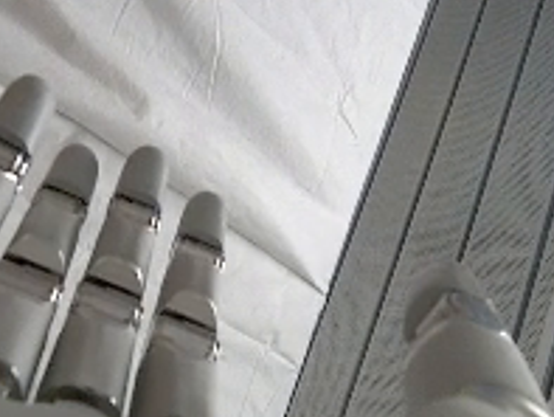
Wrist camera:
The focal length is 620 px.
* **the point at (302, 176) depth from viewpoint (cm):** 95.5
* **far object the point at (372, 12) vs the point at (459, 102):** point at (459, 102)
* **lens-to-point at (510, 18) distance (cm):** 210.2
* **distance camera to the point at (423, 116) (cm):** 210.9
